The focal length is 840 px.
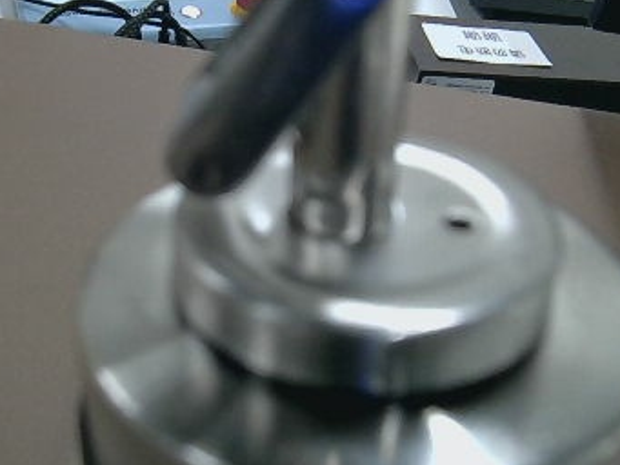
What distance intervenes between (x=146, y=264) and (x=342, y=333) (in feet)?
0.144

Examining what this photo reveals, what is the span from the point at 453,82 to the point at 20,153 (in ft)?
1.013

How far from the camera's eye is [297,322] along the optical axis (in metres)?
0.119

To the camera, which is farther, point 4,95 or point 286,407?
point 4,95

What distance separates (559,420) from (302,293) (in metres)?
0.042

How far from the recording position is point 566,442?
12.4 cm

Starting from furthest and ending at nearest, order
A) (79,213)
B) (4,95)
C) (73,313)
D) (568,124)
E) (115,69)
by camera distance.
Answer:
(568,124) > (115,69) > (4,95) > (79,213) > (73,313)

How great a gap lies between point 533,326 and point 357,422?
0.102ft

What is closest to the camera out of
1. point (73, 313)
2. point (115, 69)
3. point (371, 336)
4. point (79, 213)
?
point (371, 336)

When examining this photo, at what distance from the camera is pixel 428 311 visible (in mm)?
121

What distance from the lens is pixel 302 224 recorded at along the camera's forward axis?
13.0cm

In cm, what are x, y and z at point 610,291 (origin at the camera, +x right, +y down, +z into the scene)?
(5.2, 1.0, 15.2)

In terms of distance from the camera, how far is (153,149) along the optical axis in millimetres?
375

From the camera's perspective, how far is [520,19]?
2.557ft

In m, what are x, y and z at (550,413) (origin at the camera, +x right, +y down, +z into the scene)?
(0.035, 0.027, 0.127)

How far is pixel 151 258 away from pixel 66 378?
0.463 ft

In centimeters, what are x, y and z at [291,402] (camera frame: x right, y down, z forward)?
(-0.3, 2.5, 12.3)

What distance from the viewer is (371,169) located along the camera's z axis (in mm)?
126

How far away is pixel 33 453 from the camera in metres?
0.246

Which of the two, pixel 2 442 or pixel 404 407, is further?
pixel 2 442

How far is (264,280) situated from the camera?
0.407 feet

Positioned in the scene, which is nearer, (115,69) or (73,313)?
(73,313)

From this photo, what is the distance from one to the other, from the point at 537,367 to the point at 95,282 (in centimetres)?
7.4
